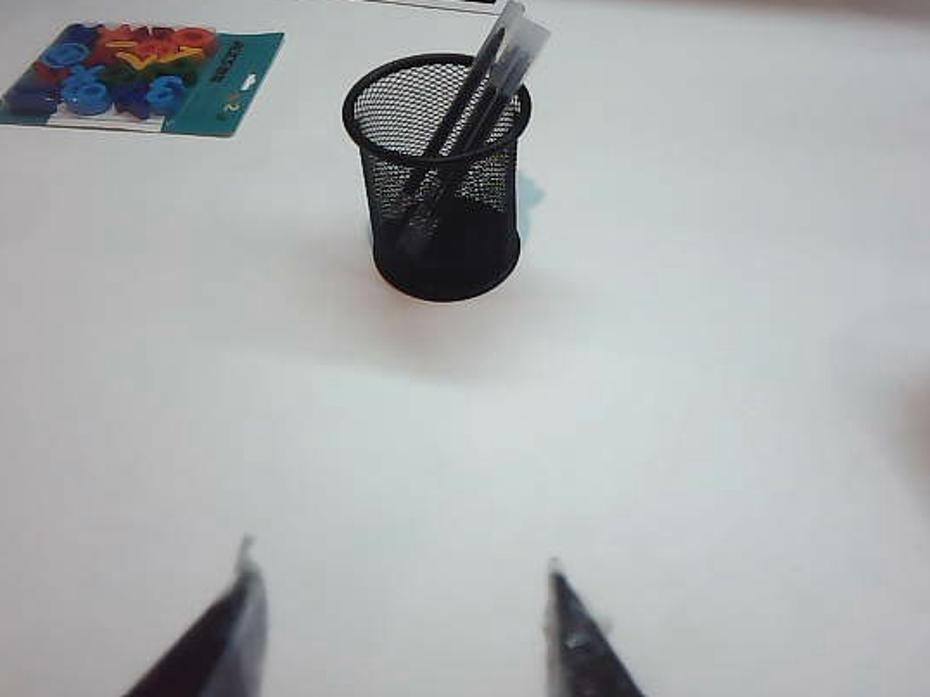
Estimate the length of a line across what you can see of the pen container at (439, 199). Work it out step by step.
Physical size ≈ 12.8 cm
Edge pixels: (436, 54), (436, 300)
Apparent size = 300 − 54 = 246 px
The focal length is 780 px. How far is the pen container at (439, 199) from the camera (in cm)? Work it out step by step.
Depth = focal length × physical size ÷ apparent size = 780 × 12.8 ÷ 246 = 40.6 cm
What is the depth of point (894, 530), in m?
0.329
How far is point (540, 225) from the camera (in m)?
0.461
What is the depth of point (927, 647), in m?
0.296
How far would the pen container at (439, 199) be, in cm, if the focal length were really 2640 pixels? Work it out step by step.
Depth = focal length × physical size ÷ apparent size = 2640 × 12.8 ÷ 246 = 137.4 cm
